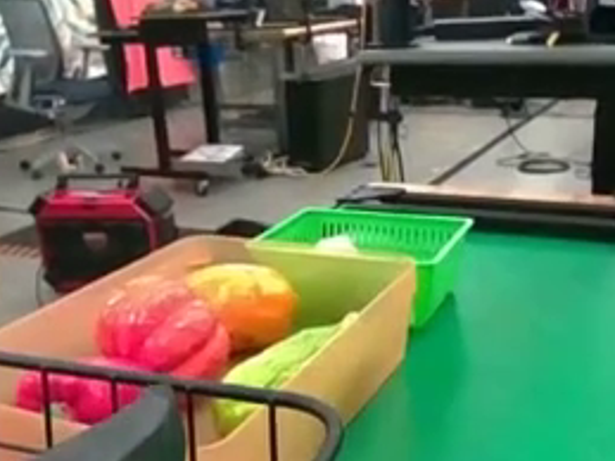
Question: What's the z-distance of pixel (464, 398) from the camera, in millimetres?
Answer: 458 millimetres

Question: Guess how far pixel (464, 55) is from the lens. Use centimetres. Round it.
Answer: 110 centimetres

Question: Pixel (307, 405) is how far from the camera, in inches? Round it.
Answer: 9 inches

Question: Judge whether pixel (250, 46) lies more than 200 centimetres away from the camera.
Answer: Yes

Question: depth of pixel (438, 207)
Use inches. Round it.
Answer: 32 inches

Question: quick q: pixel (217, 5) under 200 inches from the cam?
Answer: Yes

